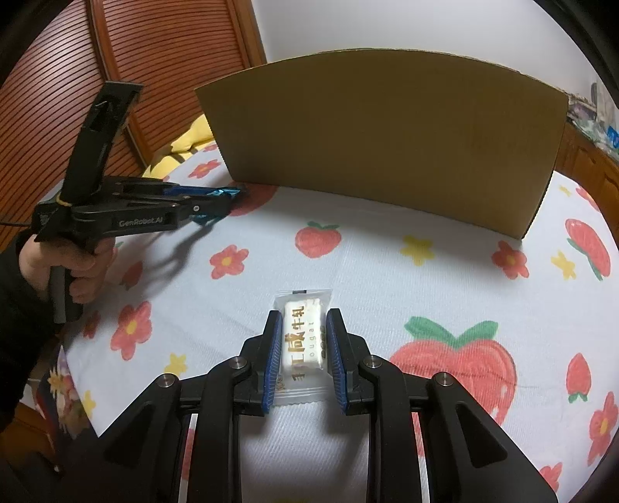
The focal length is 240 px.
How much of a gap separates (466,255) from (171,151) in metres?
0.70

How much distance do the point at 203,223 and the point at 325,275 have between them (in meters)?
0.14

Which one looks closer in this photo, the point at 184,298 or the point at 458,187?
the point at 458,187

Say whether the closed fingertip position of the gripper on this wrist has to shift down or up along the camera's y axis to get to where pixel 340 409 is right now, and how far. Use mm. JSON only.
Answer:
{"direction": "down", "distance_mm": 36}

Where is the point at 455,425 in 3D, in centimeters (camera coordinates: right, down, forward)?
(4.2, 4.6, 4.3)

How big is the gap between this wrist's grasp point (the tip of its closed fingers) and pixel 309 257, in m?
0.05

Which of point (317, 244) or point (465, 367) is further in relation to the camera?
point (317, 244)

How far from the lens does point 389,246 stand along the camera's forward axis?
0.16 m

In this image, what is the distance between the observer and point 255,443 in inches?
3.50

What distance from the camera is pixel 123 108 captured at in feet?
0.35

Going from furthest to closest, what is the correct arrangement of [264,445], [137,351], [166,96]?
[166,96]
[137,351]
[264,445]

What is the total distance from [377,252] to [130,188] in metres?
0.22

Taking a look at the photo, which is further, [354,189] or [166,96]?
[166,96]

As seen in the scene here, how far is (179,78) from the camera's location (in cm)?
64.0

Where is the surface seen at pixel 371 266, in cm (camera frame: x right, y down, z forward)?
(4.4, 0.6, 14.9)

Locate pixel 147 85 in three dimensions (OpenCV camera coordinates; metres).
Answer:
(-0.553, -0.606, 0.540)

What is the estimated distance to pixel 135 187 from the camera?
0.587 ft

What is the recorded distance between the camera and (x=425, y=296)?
12.5 centimetres

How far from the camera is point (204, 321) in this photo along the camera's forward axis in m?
0.14

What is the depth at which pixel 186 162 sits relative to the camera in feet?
1.23

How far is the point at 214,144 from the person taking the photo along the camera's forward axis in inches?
15.79

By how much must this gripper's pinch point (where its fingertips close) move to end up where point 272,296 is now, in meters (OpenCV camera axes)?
(-0.021, -0.011, 0.020)

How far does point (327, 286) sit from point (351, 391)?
84 mm

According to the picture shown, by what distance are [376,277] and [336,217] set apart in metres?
0.07

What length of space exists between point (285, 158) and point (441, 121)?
0.440ft

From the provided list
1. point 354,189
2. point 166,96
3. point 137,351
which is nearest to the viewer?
point 137,351

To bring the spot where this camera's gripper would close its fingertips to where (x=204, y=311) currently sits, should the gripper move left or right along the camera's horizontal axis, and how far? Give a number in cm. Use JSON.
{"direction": "left", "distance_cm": 6.8}
